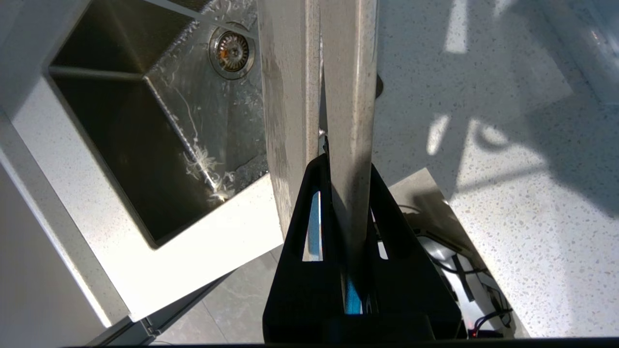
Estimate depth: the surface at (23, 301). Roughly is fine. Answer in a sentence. It's 594 millimetres away.
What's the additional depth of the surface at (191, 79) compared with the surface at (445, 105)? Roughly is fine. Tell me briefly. 395 millimetres behind.
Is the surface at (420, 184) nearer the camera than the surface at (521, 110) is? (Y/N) N
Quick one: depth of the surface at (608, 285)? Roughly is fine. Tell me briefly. Roughly 328 millimetres.
